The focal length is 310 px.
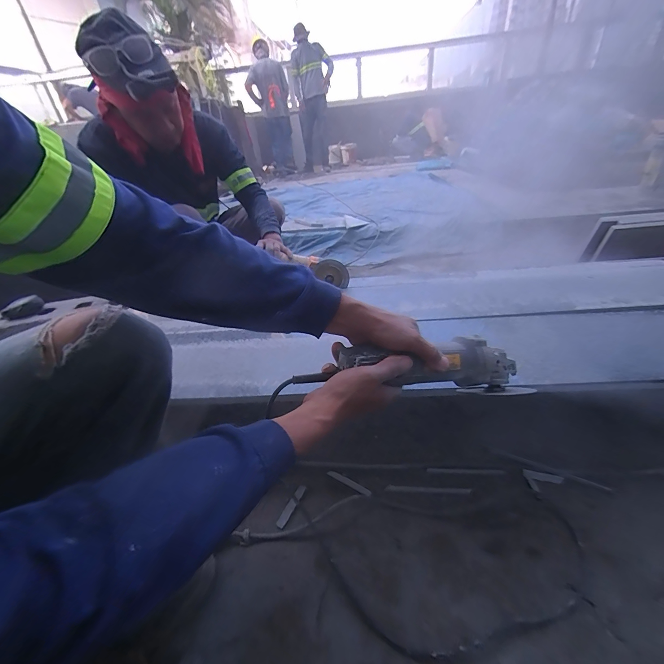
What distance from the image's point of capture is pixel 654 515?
1.686 feet

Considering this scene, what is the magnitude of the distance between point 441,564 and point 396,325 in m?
0.385

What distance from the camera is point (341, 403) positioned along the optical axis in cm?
36.0

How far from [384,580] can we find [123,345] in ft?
1.620

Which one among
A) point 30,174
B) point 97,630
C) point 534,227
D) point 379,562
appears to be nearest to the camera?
point 97,630

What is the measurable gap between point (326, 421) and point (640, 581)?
0.532m

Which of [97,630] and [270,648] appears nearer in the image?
[97,630]

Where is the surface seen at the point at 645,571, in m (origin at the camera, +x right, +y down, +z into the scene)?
(0.462, 0.353, 0.456)

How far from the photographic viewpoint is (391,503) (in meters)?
0.557

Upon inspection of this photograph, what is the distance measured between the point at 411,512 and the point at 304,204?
253.2cm

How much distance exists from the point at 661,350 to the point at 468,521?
0.452m

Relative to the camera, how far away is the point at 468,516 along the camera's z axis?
0.533 meters

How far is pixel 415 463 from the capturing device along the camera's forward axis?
0.629 m

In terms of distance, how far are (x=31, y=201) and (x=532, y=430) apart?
811mm

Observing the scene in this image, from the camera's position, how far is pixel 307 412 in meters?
0.354

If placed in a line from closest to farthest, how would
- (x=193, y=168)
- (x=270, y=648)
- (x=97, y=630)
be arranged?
(x=97, y=630) → (x=270, y=648) → (x=193, y=168)

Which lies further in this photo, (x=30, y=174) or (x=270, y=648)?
(x=270, y=648)

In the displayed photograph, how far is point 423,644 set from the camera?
41.2 cm

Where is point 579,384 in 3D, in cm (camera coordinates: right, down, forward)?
(38.9, 8.2, 48.8)

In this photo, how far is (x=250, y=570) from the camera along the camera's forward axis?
0.488 metres

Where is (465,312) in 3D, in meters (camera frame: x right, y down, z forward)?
(0.297, -0.043, 0.693)

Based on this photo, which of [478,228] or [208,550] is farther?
[478,228]

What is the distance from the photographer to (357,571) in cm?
48.2
